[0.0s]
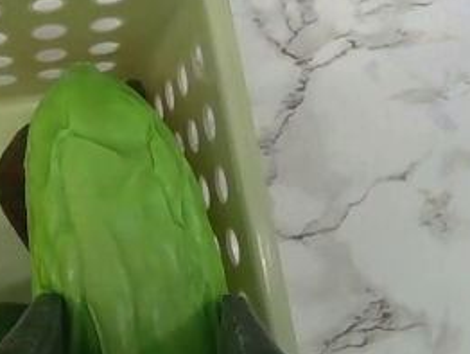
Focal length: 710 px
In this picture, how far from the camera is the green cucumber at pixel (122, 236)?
Around 5.3 inches.
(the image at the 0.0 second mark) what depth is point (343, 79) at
I'd say 10.0 inches.
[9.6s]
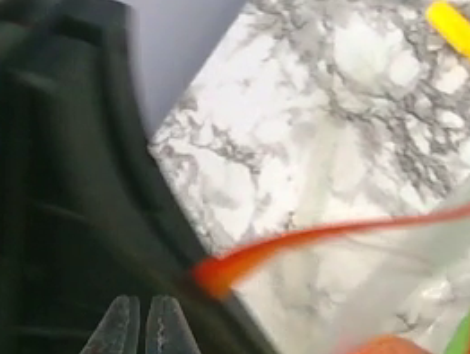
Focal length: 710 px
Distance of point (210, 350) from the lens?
7.6 inches or so.
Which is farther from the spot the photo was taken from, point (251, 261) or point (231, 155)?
That's point (231, 155).
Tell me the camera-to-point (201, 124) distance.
The camera is 26.9 inches from point (201, 124).
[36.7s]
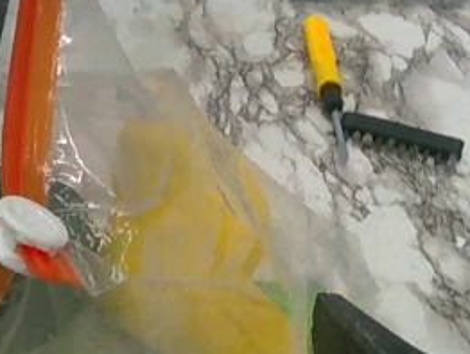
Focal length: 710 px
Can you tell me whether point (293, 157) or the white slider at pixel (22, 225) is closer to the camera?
The white slider at pixel (22, 225), I think.
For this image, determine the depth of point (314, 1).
Around 22.7 inches.
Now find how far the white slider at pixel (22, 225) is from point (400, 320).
Estimated: 10.9 inches.
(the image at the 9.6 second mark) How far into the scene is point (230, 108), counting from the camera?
The camera is 25.9 inches from point (230, 108).
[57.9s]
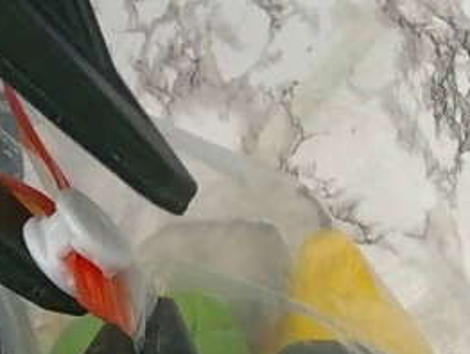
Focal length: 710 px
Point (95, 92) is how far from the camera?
4.0 inches or so.
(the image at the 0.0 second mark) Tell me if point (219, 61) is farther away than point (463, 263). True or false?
false
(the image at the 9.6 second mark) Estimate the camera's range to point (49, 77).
Looks like 5.7 inches.
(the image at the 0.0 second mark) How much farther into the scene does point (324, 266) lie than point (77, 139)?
Something like 4.0 inches.
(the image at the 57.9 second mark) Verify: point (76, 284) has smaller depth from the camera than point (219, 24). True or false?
true
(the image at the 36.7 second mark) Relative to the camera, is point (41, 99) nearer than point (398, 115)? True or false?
true
